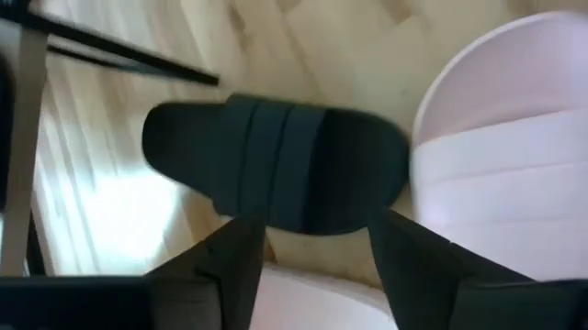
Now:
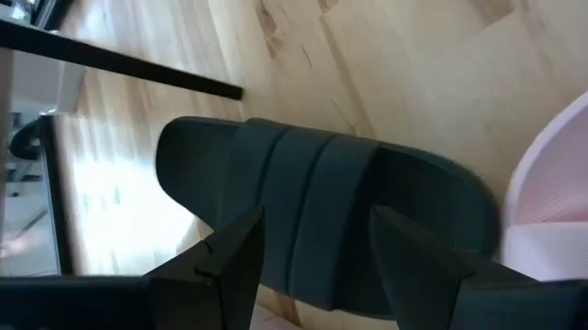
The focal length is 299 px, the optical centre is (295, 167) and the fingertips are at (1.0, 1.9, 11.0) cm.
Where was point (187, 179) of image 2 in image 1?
[176, 155]
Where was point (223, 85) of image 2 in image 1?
[200, 75]
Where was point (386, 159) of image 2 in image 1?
[333, 118]
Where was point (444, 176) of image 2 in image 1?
[373, 127]
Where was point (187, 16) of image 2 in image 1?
[162, 18]
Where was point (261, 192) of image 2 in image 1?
[246, 156]
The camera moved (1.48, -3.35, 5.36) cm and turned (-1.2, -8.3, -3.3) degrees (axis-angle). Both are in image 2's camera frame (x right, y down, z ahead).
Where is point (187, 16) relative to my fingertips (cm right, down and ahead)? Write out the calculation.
Same point in image 1: (162, 18)
Lens distortion: small
Corrected for the turn = (162, 18) rotated by (1.2, 8.3, 3.3) degrees = (218, 12)
Disparity in x = 218 − 187 = 31 px
Pixels from centre = 218 − 295 = -77 px
Depth = (focal length × move right − pixels from centre × move ahead) ÷ disparity = (299 × 1.48 − (-77) × 5.36) ÷ 31 = (442.52 − (-412.72)) ÷ 31 = 855.24 ÷ 31 = 27.6 cm
Right of the camera ≈ -10.1 cm
Down from the camera ≈ -14.2 cm
From the fingertips = (right, down, depth) − fingertips = (-10.1, -14.2, 27.6) − (1.0, 1.9, 11.0) = (-11.1, -16.1, 16.6) cm
Would closing now pinch that exact spot? no
